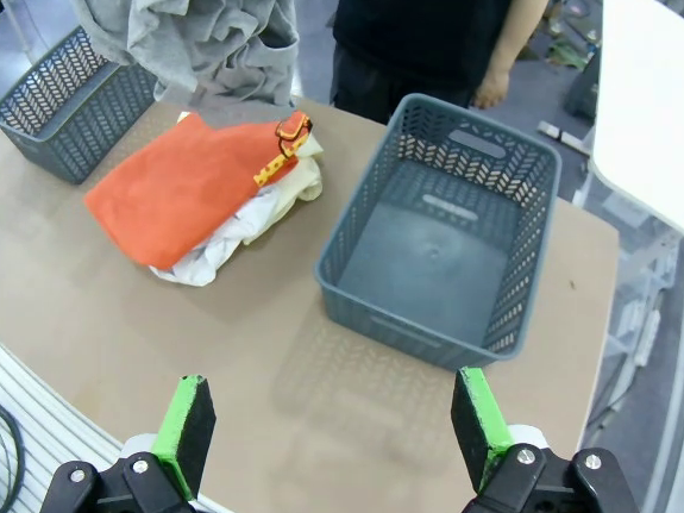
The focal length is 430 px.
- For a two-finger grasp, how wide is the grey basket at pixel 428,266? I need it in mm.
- Probably around 223 millimeters.
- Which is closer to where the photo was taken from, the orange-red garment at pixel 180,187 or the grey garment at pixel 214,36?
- The grey garment, it seems.
